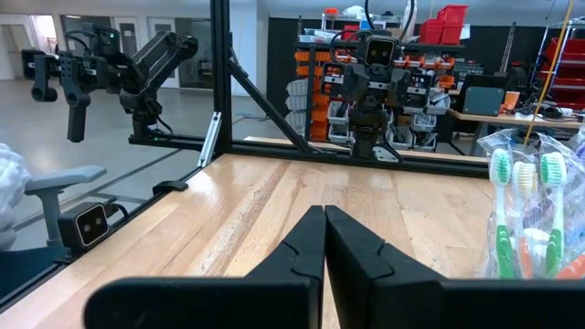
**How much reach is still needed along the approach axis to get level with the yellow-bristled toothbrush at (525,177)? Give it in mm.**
133 mm

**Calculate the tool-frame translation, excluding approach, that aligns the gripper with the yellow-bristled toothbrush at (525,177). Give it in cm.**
18.4 cm right / 4.0 cm down

